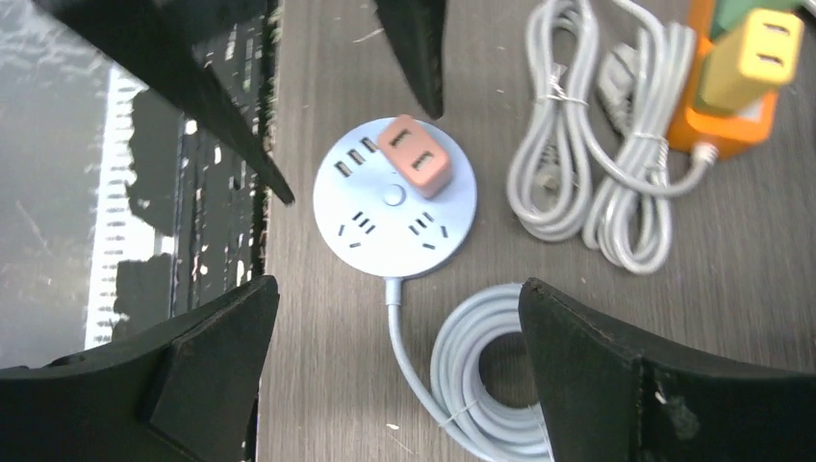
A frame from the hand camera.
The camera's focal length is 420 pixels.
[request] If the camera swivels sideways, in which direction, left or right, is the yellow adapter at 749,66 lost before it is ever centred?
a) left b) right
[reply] a)
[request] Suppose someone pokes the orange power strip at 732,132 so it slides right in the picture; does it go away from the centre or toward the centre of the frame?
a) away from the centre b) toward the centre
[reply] a)
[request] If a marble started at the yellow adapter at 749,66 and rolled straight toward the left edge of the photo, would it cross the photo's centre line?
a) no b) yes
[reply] b)
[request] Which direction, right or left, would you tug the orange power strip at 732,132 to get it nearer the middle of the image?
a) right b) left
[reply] b)
